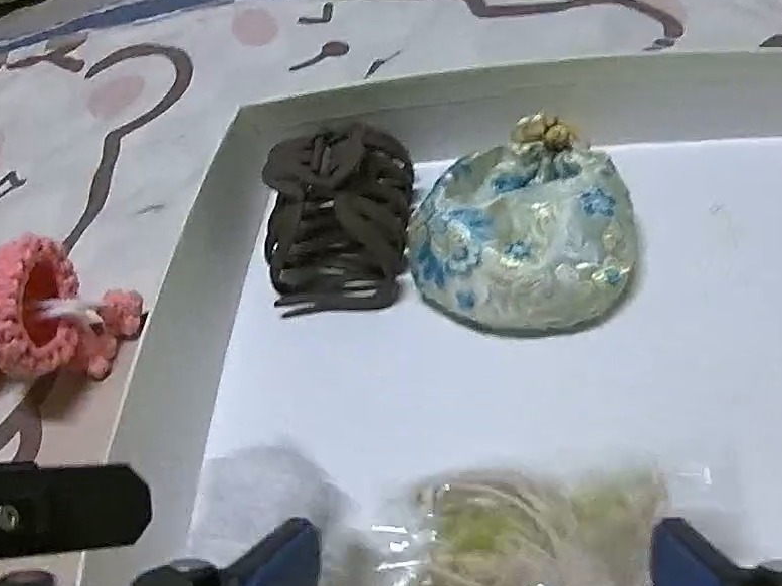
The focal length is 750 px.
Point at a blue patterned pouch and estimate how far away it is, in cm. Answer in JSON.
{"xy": [523, 240], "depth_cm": 27.8}
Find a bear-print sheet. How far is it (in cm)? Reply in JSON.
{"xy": [86, 140], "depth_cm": 39.7}
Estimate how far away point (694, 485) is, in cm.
24.0
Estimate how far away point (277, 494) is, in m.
0.26
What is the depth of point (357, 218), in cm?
28.5
